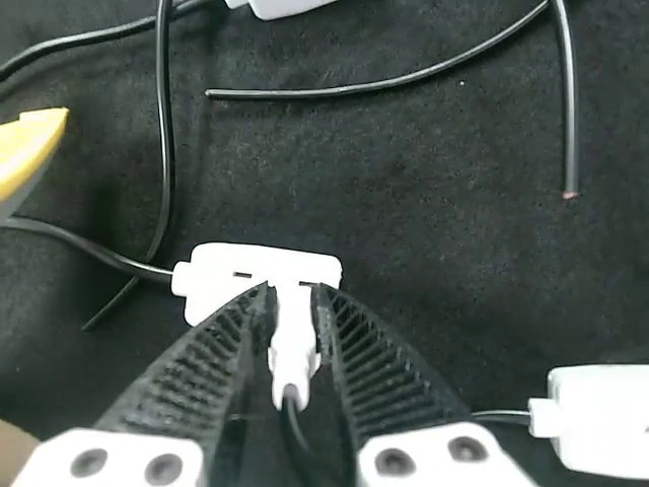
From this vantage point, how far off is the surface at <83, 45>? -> 17.6 centimetres
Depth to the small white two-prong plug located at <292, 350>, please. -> 11.9 centimetres
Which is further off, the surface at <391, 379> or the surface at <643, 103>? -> the surface at <643, 103>
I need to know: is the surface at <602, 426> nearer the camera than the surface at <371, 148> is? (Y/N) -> Y
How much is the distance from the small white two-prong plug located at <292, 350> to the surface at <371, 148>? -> 7.9 centimetres
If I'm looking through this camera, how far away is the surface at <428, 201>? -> 16.0 centimetres
